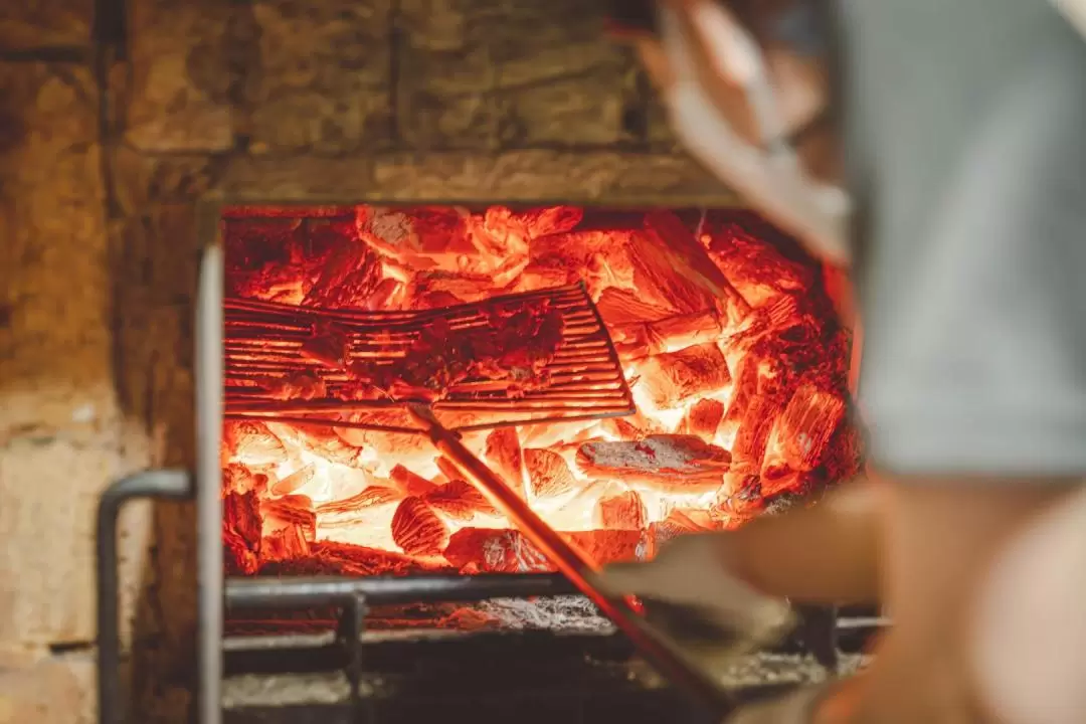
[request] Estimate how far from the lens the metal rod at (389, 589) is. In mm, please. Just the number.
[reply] 792
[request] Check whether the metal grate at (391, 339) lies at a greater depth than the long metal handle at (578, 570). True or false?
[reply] True.
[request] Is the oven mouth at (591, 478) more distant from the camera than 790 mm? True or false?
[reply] True.
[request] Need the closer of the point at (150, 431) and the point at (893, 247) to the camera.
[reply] point at (893, 247)
